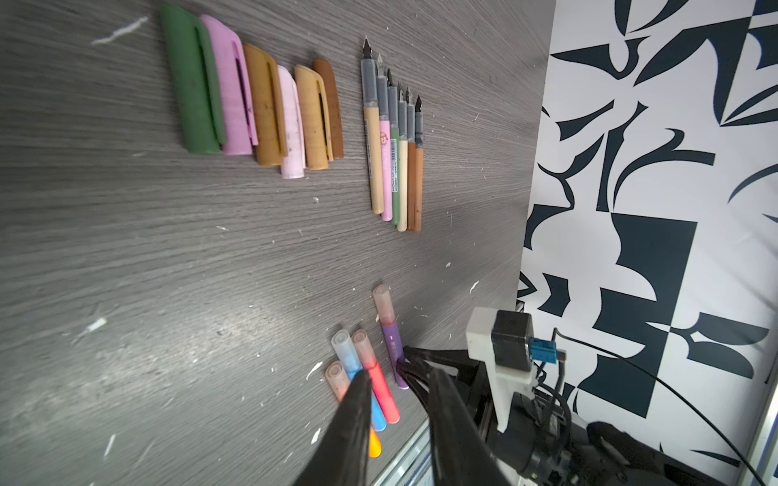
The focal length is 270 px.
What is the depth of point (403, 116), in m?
0.239
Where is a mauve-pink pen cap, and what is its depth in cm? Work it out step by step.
Position in the image: (382, 297)
Edges: (379, 285), (388, 325)
Size in the image = sqrt((388 - 379)^2 + (325 - 285)^2) = 41 px
Physical size: about 4.0 cm
Distance = focal length * physical size / size in the image = 270 * 4.0 / 41 = 26.3 cm
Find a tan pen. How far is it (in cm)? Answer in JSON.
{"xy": [368, 65], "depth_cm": 20.4}
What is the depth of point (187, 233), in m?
0.140
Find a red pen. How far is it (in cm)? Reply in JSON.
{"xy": [366, 353], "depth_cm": 24.6}
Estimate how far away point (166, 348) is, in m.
0.141
